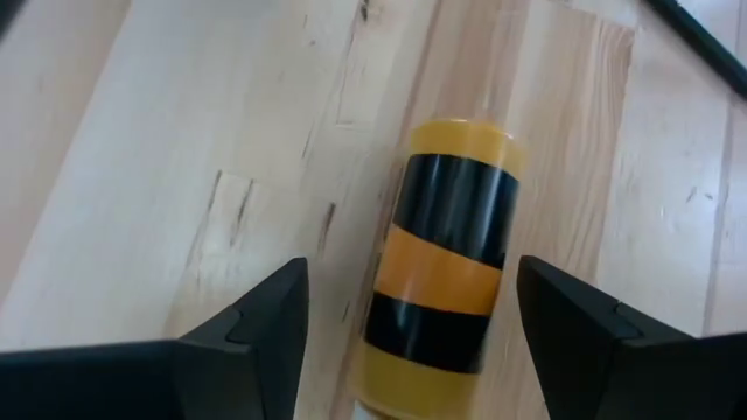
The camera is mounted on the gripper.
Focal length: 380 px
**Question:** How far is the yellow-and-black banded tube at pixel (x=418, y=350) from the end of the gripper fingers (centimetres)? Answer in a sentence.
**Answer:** That's about 2.2 cm.

